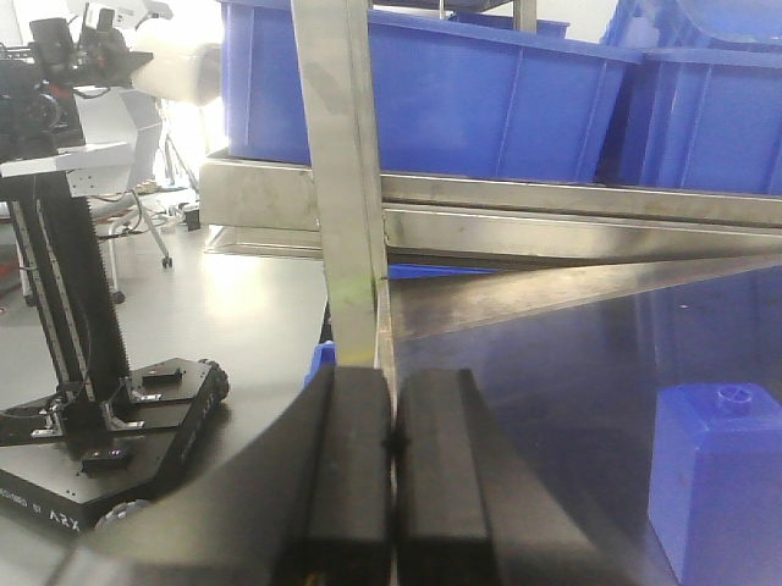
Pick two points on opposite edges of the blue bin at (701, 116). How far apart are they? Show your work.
Physical size ≈ 14.5 cm
Endpoints: (696, 188), (707, 48)
Size in pixels = √((707 − 696)² + (188 − 48)²) = 140 px
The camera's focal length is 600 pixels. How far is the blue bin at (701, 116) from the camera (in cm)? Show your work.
Depth = focal length × physical size / size in pixels = 600 × 14.5 / 140 = 62.1 cm
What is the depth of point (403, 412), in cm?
9.7
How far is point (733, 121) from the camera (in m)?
0.64
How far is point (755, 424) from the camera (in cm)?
23.4
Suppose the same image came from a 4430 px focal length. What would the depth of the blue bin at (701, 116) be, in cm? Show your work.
Depth = focal length × physical size / size in pixels = 4430 × 14.5 / 140 = 458.8 cm
